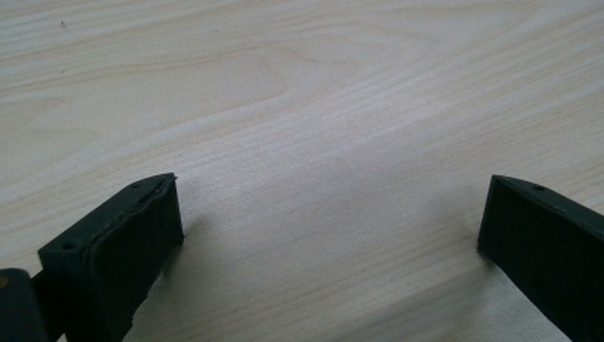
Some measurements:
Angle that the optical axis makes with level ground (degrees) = 64
